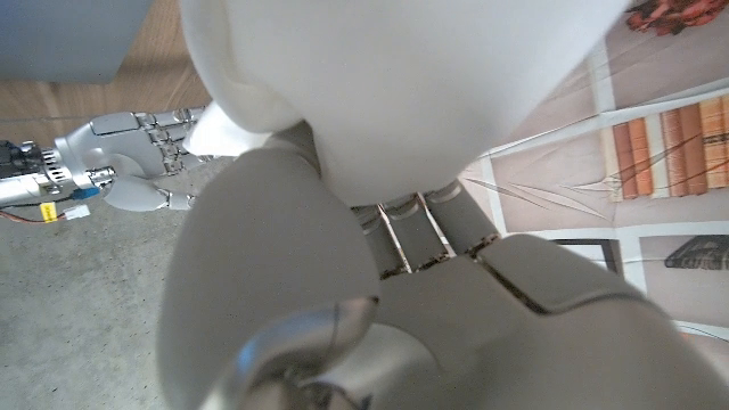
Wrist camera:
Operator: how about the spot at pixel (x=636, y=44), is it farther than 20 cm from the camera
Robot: yes
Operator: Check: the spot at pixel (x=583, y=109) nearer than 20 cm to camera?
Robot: no
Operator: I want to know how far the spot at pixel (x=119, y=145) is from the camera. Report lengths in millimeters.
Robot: About 335 mm from the camera.
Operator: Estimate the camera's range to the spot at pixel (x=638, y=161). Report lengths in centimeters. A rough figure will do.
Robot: Around 34 cm.
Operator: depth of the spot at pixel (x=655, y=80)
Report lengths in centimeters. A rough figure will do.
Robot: That's 31 cm.
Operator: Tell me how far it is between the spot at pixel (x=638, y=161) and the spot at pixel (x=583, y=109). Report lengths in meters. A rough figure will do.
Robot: ~0.09 m
